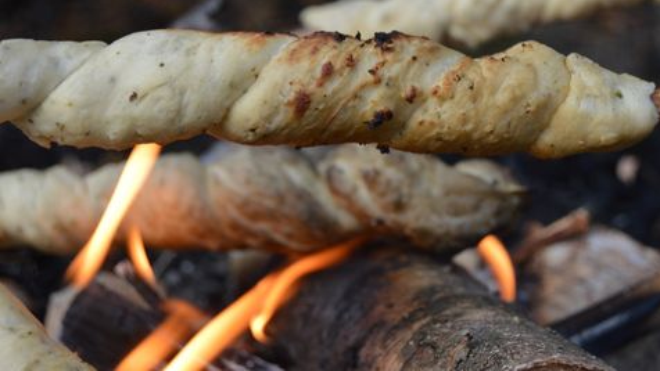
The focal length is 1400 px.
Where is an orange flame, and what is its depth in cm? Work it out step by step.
Location: (113, 215)
Opposite edges: (75, 285), (151, 144)
Size in pixels = sqrt((151 - 75)**2 + (285 - 144)**2) = 160 px
Actual size ~ 8.2 cm
Distance = focal length * actual size / size in pixels = 1400 * 8.2 / 160 = 71.7 cm
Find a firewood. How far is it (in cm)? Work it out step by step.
Location: (587, 272)
Opposite edges: (530, 292), (655, 249)
Size in pixels = sqrt((655 - 530)**2 + (292 - 249)**2) = 132 px
Actual size ~ 8.3 cm
Distance = focal length * actual size / size in pixels = 1400 * 8.3 / 132 = 88.0 cm
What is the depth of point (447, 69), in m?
0.611
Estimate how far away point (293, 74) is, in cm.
59.4
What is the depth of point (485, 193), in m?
0.761
